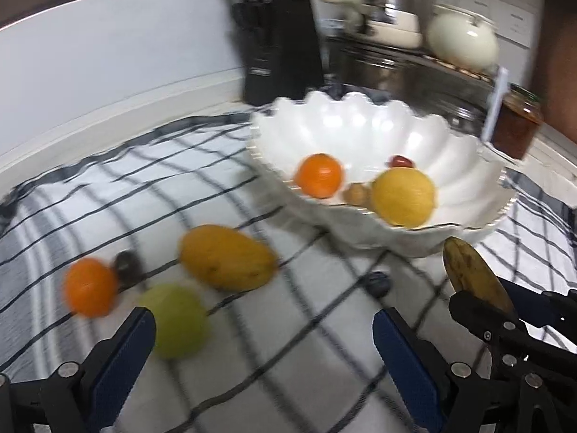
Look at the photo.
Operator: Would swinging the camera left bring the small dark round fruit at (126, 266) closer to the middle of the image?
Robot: yes
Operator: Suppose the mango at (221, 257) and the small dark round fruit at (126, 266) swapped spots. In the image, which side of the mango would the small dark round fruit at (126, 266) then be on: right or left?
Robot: right
